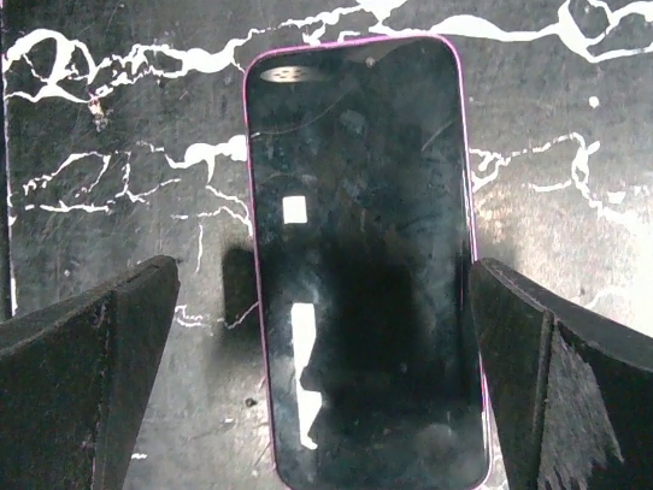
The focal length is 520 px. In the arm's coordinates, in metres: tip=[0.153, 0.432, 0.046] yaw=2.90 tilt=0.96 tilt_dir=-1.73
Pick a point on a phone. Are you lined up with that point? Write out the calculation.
Phone: pixel (363, 222)
Going straight down, the gripper lands at: (332, 265)
Gap right in the image ≈ 0.011 m
Gap up in the image ≈ 0.015 m
Image right, in the arm's axes = (cos(yaw), sin(yaw)) = (cos(2.90), sin(2.90)) = (-0.971, 0.239)
Image up, in the arm's axes = (-sin(yaw), cos(yaw)) = (-0.239, -0.971)
Move = gap right × image right + gap up × image up = 0.011 × (-0.971, 0.239) + 0.015 × (-0.239, -0.971) = (-0.014, -0.012) m
New position = tip + move = (0.153, 0.432) + (-0.014, -0.012) = (0.139, 0.420) m
Distance to move = √((-0.014)² + (-0.012)²) = 0.018 m
Lined up (within 0.02 m)? 0.018 < 0.02, so yes
